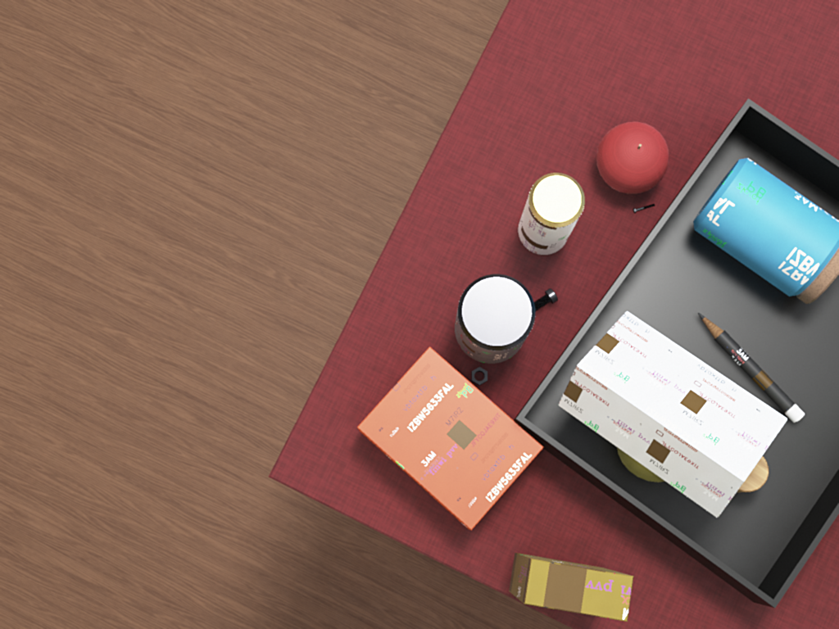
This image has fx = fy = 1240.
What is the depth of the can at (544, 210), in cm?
116.8
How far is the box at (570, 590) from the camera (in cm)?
103.8
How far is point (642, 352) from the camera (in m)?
1.153
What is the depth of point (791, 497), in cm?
125.3
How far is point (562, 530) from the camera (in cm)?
125.1
